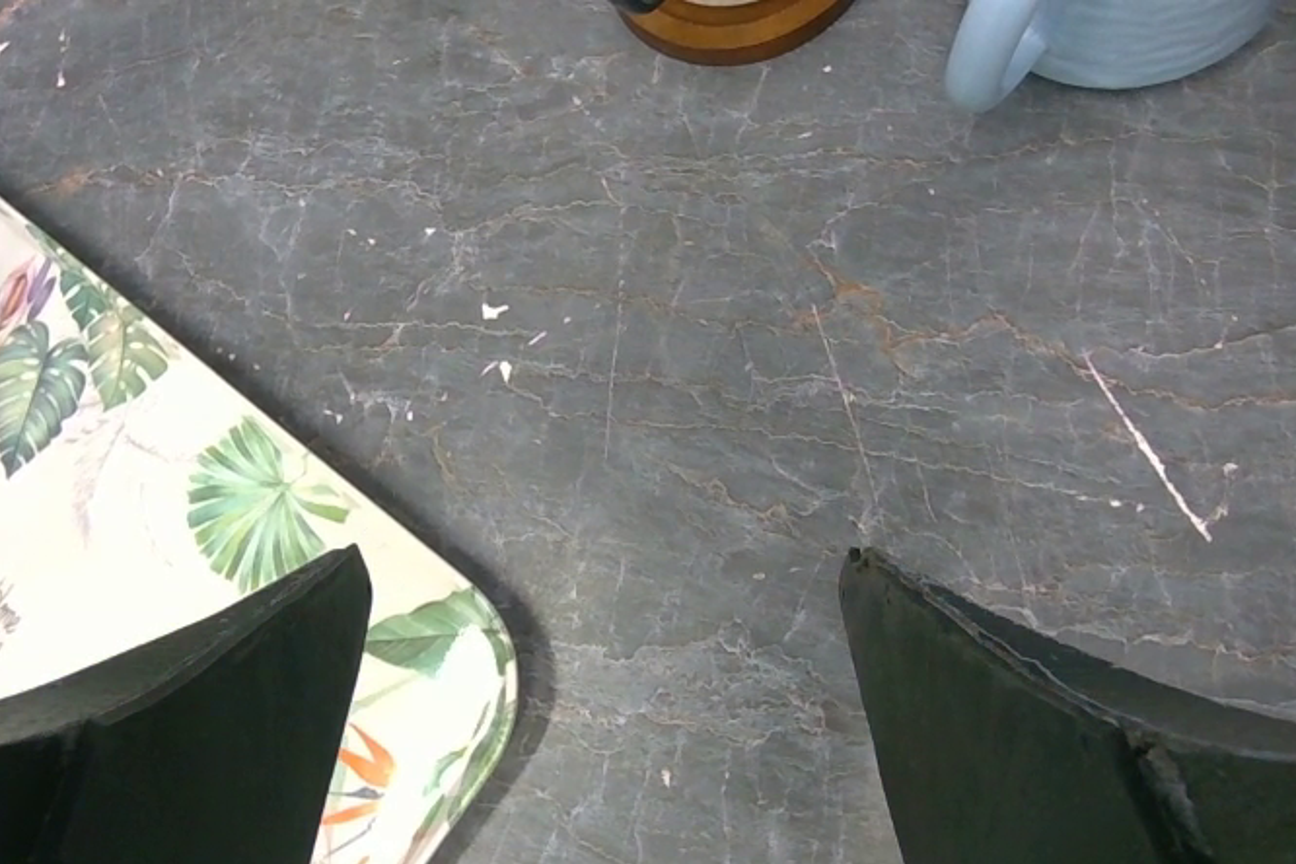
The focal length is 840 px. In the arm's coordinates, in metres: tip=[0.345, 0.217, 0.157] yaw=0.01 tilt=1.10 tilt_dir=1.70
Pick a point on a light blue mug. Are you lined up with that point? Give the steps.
Light blue mug: pixel (1092, 43)
Where the gripper would land if lowered vertically: (706, 601)
Gap right in the picture ≈ 0.131 m
Gap up in the picture ≈ 0.170 m
Picture right, in the arm's axes = (cos(yaw), sin(yaw)) = (cos(0.01), sin(0.01)) = (1.000, 0.010)
Picture up, in the arm's axes = (-sin(yaw), cos(yaw)) = (-0.010, 1.000)
Move = gap right · picture right + gap up · picture up = 0.131 · (1.000, 0.010) + 0.170 · (-0.010, 1.000) = (0.129, 0.171) m
New position = tip + move = (0.345, 0.217) + (0.129, 0.171) = (0.474, 0.388) m
Length of the move = √(0.129² + 0.171²) = 0.214 m
Lined up (within 0.02 m)? 0.214 ≥ 0.02, so no
